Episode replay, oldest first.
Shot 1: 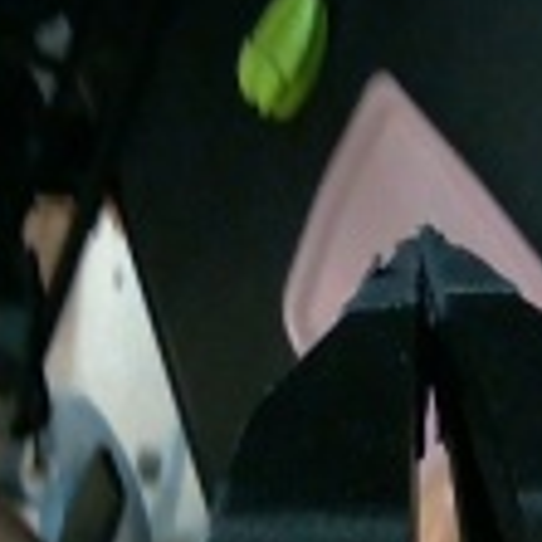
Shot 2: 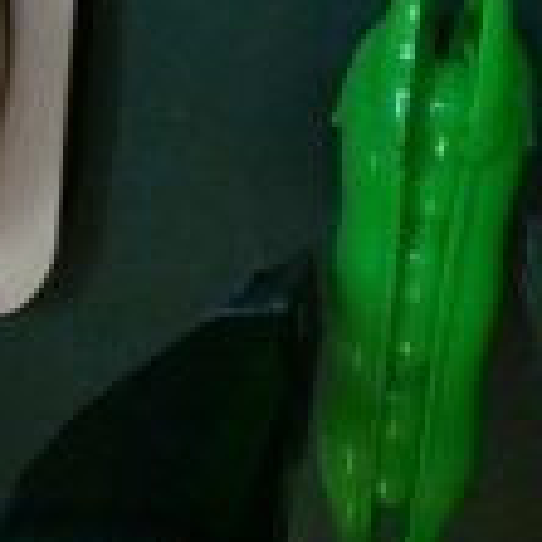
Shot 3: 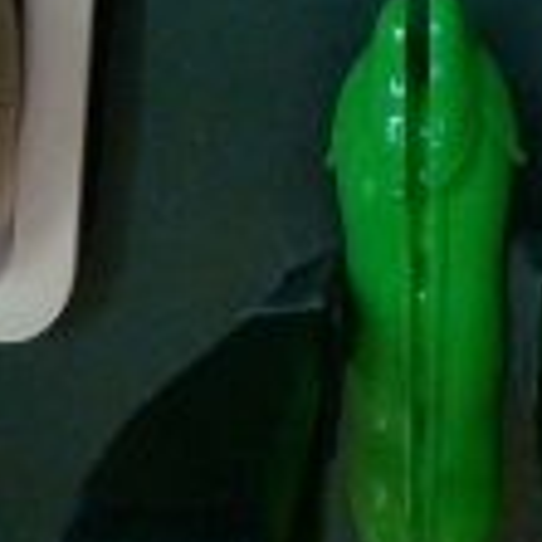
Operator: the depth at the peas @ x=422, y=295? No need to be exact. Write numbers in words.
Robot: One hundred twenty-four millimetres.
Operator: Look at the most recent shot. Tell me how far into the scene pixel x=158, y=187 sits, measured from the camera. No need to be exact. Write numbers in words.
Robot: One hundred seventy-nine millimetres.
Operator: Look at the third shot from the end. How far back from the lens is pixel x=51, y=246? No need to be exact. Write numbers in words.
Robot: Nine hundred four millimetres.
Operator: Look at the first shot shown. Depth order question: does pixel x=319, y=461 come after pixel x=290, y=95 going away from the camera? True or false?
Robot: False.
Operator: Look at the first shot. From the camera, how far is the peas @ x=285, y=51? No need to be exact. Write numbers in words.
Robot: Five hundred thirteen millimetres.
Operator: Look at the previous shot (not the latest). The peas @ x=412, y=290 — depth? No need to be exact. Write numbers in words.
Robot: One hundred thirty-four millimetres.
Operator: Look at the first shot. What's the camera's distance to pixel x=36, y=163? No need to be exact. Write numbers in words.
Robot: Nine hundred fourteen millimetres.
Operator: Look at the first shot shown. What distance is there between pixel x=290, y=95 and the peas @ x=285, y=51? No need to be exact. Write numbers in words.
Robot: Twenty-three millimetres.
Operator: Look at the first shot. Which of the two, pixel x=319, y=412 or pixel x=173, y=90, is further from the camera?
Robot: Pixel x=173, y=90.
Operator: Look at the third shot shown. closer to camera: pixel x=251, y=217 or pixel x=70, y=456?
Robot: Pixel x=251, y=217.
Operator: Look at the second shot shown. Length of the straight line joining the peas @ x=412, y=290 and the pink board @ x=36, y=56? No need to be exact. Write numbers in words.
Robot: Ninety-two millimetres.
